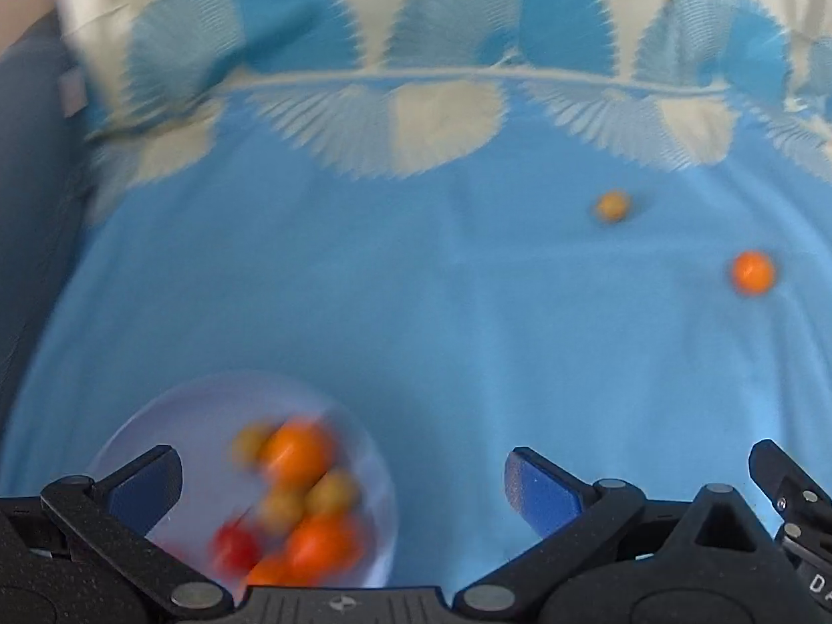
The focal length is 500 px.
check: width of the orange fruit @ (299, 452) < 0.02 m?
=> nope
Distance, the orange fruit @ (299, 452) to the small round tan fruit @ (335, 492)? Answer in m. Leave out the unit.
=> 0.030
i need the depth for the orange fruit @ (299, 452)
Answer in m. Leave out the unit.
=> 0.273
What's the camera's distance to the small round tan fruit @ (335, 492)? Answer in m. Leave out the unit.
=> 0.268
